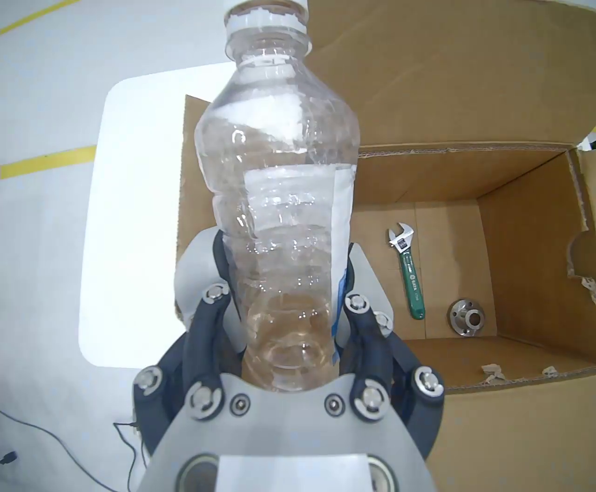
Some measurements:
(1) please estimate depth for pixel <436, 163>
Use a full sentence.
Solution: The range from the camera to pixel <436, 163> is 24.2 cm.
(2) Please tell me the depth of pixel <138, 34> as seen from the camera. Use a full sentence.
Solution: Pixel <138, 34> appears at a camera distance of 124.4 cm.
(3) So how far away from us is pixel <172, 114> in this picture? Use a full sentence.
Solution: In this image, the depth of pixel <172, 114> is roughly 43.8 cm.
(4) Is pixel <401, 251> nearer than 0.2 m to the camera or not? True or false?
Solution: false
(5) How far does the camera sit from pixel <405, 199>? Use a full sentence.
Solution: Pixel <405, 199> is at a depth of 34.5 cm.
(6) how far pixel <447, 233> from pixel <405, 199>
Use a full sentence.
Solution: Measured in 3D, the distance from pixel <447, 233> to pixel <405, 199> is 9.2 cm.
